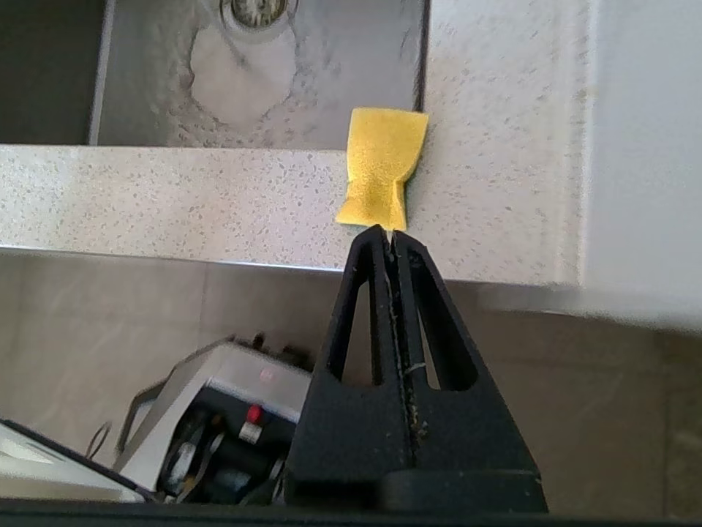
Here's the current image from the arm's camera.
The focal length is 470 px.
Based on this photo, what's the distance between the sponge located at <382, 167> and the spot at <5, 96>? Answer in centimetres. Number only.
49.9
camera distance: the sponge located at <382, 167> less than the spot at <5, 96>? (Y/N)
Y
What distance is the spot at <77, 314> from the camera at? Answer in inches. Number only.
59.6
